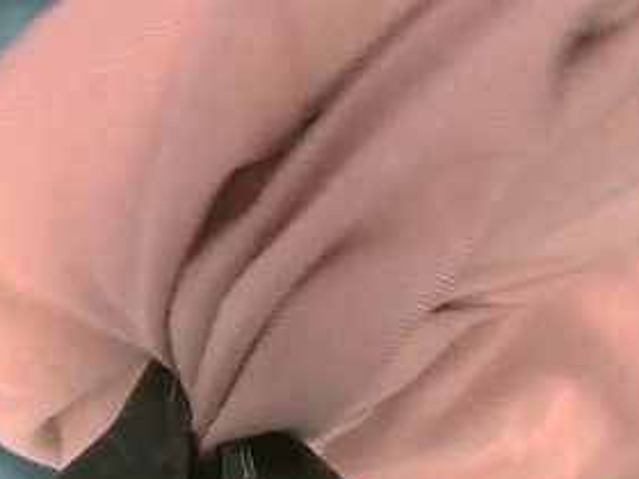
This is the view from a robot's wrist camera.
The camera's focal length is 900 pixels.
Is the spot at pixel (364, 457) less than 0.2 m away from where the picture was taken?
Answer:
yes
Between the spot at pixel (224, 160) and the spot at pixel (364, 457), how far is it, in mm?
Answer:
51 mm
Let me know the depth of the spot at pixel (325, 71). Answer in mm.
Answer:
117 mm
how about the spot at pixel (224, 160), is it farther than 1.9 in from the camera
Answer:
yes
